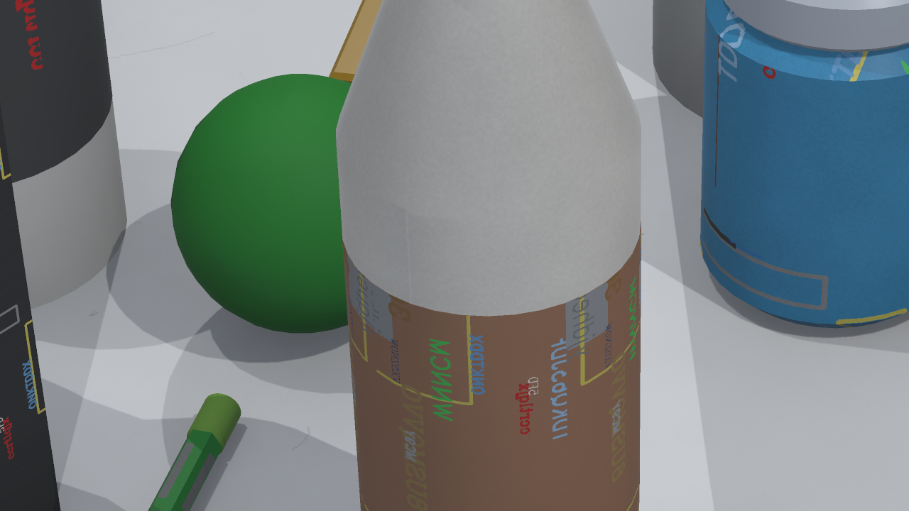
Input: Compute the norm of the vector from the spot at pixel (150, 492) to the ball near (267, 204). I need it in centimetres. Use a full sentence.
Output: A straight line from the spot at pixel (150, 492) to the ball near (267, 204) would be 7.4 cm long.
Input: Quick sanity check: the spot at pixel (822, 233) more than 41 cm out from the camera? Reply YES or NO.
Output: YES.
Input: More than 50 cm between the camera and the ball near (267, 204)? Reply YES or NO.
Output: YES.
Input: please estimate depth for the spot at pixel (644, 301)
I need it in centimetres. Use a full sentence.
Output: The range from the camera to the spot at pixel (644, 301) is 77.7 cm.
